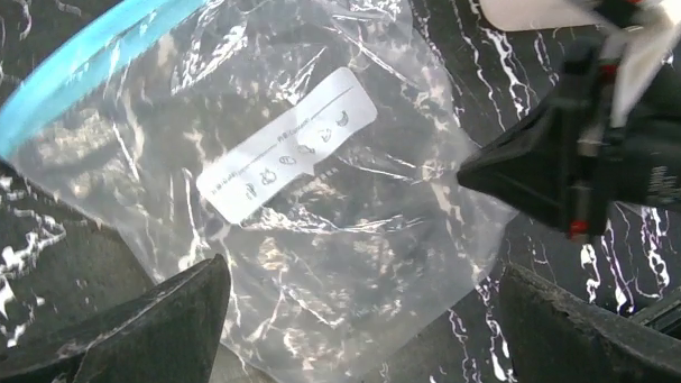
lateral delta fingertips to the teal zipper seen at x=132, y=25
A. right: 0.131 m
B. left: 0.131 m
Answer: B
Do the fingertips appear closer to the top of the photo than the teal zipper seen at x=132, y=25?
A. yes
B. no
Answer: B
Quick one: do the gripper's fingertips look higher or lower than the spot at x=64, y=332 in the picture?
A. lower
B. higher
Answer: B
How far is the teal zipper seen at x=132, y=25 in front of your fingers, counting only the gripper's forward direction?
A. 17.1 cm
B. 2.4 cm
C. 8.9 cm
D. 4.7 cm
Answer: A
